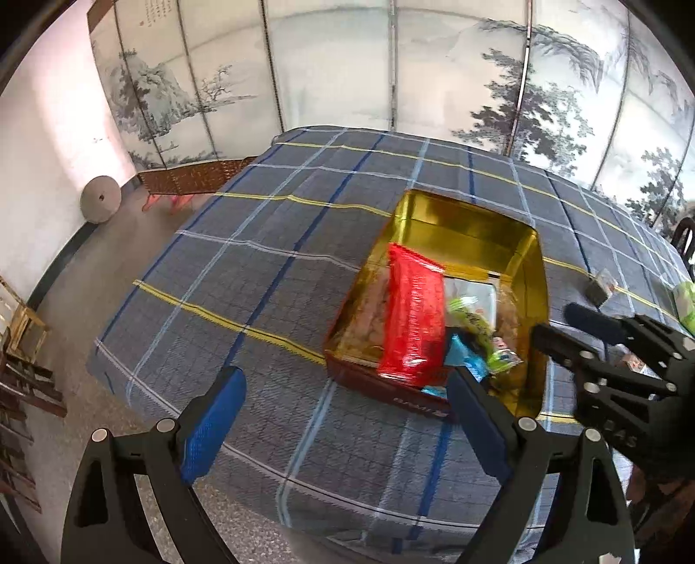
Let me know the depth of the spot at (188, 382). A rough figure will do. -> 22 cm
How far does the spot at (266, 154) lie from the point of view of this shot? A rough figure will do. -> 51 cm
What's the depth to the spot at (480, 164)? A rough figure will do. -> 46 cm
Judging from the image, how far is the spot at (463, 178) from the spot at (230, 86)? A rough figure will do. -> 117 cm
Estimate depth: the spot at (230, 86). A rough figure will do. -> 88 cm
